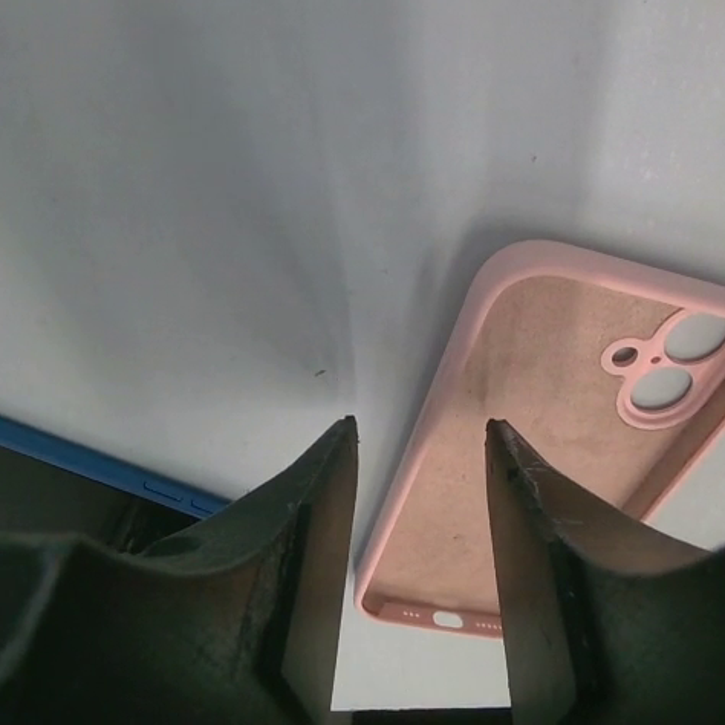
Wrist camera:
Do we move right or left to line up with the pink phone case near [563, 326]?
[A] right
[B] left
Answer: A
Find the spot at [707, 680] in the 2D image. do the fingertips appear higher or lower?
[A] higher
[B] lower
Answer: A
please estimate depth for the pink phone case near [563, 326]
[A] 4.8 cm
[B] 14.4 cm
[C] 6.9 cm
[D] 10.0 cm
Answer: B
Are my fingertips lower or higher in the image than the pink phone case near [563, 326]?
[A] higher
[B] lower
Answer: B
